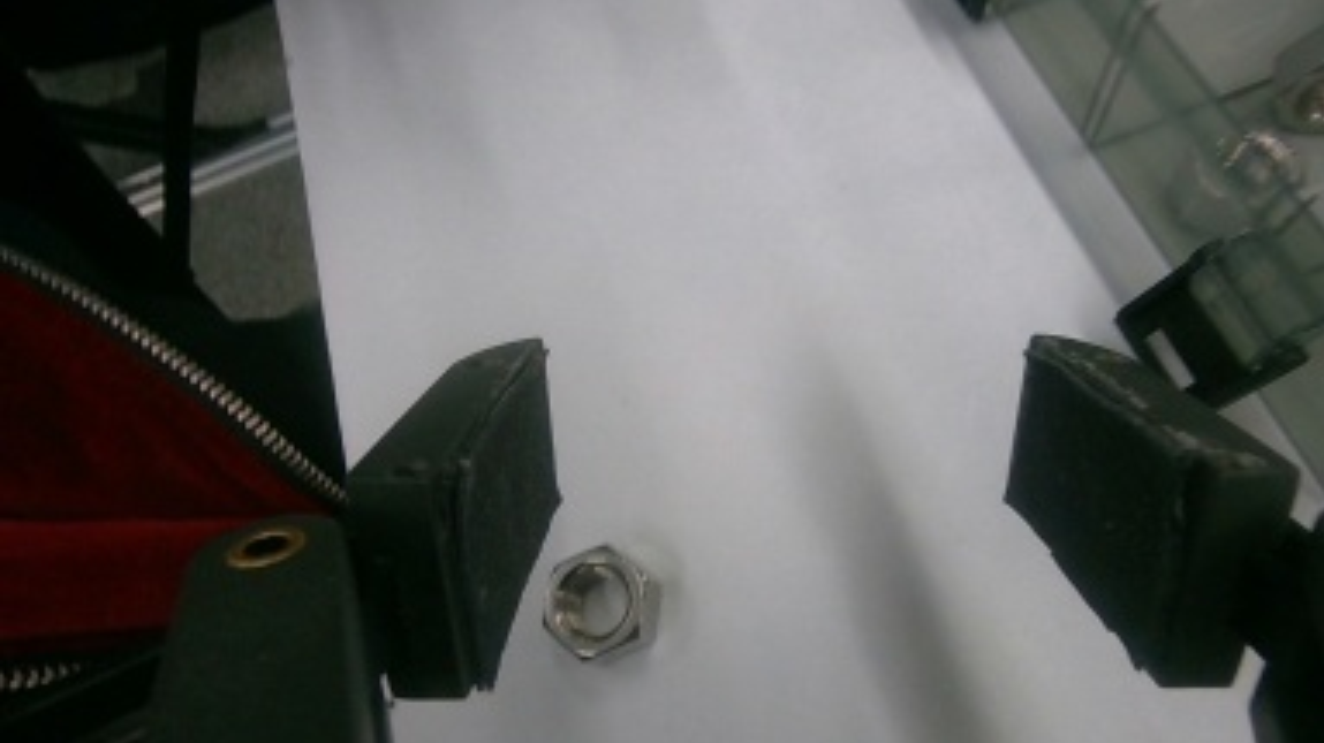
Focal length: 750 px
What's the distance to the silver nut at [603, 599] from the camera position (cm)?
Approx. 15.8 centimetres.
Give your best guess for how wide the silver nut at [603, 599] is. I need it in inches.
Approx. 0.9 inches.
